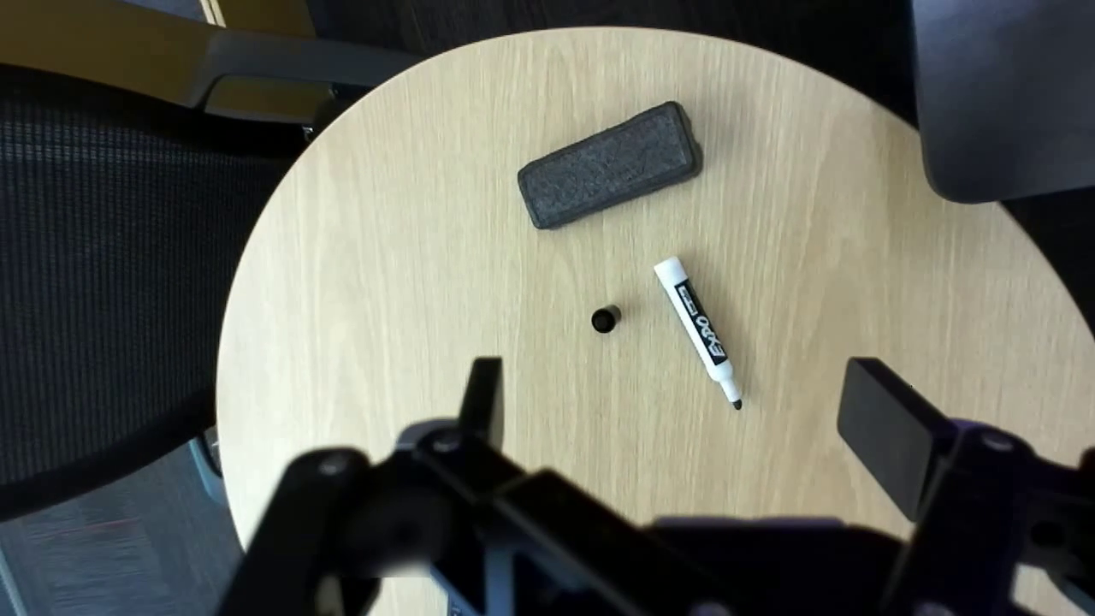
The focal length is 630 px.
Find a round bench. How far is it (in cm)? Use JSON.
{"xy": [359, 299], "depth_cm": 57.4}
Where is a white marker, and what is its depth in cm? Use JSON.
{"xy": [693, 322], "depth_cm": 44.5}
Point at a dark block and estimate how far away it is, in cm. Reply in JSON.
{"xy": [608, 166], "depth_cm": 44.0}
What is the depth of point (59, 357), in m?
0.662
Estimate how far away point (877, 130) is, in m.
0.397
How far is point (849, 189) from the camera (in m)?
0.409
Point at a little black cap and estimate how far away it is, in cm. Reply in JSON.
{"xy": [606, 320], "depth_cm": 46.1}
